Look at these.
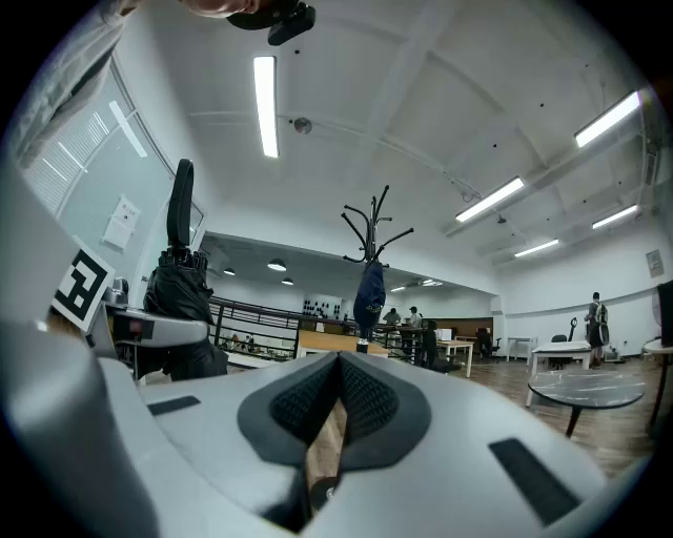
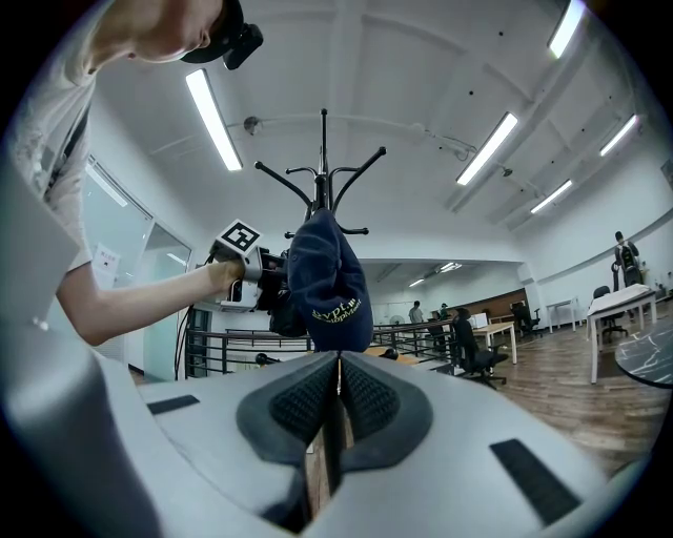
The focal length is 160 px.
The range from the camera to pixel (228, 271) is 0.25 meters.
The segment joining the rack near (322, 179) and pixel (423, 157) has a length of 3.10 meters.
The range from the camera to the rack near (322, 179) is 0.29 meters.
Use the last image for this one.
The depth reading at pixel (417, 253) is 2.98 meters.
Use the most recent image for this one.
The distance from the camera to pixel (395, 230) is 3.07 meters.
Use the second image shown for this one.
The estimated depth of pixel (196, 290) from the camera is 0.24 meters.
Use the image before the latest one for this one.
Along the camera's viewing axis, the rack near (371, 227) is 0.84 meters out.
